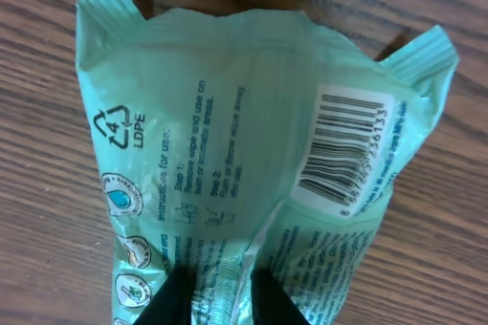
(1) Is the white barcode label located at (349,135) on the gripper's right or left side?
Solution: right
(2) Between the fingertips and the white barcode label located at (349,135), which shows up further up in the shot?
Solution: the white barcode label located at (349,135)
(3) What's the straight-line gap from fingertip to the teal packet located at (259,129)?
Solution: approximately 1.9 in
